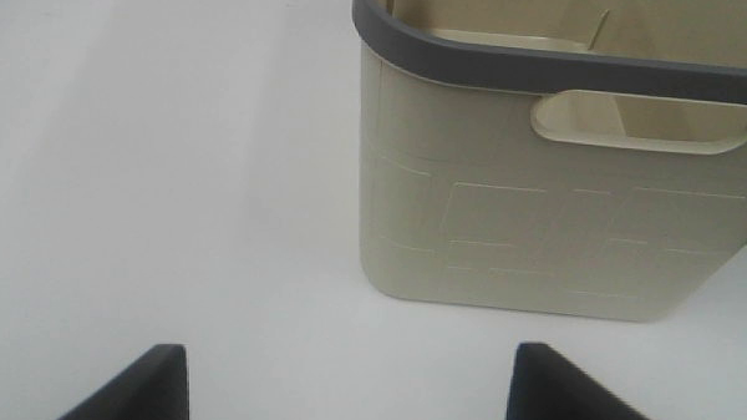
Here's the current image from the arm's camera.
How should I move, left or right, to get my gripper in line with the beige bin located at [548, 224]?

Right

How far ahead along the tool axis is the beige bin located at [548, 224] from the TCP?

Around 20.1 centimeters

